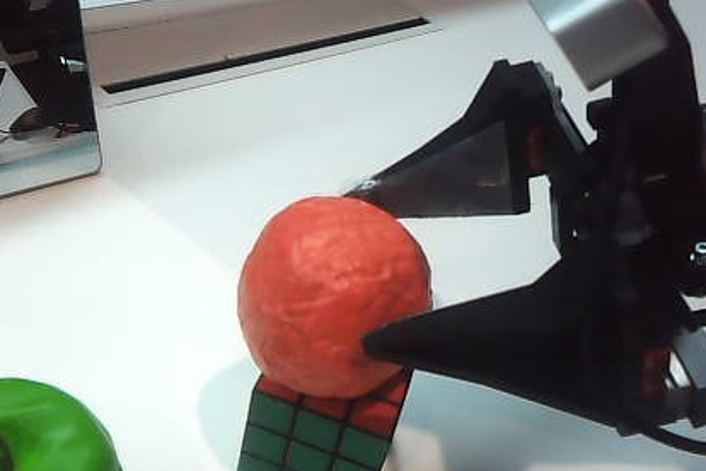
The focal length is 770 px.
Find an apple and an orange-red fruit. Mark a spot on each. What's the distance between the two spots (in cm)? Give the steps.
Apple: at (7, 463), depth ≈ 25.1 cm
Orange-red fruit: at (336, 270), depth ≈ 25.9 cm
Difference in the image plane ≈ 12.4 cm
Depth difference = 25.9 - 25.1 = 0.8 cm
Total distance = √(difference in the image plane² + depth difference²) = √(12.4² + 0.8²) = 12.4 cm
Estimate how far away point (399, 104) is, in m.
0.635
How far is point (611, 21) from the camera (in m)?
0.202
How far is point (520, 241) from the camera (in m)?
0.511
